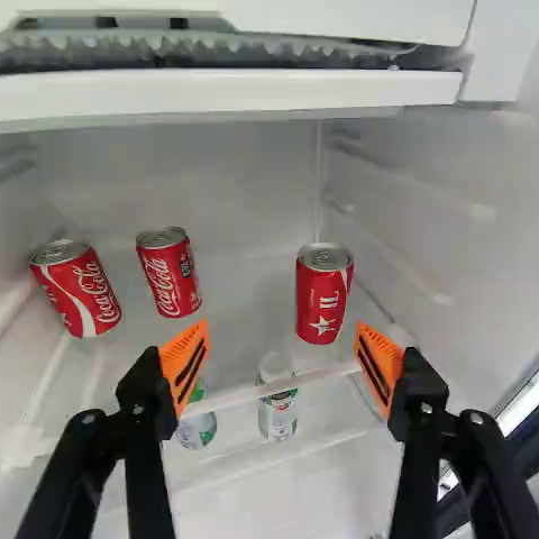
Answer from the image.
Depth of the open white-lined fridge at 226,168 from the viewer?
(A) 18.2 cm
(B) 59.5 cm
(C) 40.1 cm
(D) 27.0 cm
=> (C)
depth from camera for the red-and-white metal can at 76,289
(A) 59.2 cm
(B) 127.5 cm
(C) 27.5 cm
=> (C)
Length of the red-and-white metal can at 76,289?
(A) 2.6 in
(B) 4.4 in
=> (B)
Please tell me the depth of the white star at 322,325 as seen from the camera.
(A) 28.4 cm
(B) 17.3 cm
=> (A)
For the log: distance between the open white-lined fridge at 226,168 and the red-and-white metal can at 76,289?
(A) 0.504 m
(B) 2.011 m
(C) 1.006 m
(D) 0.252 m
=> (D)
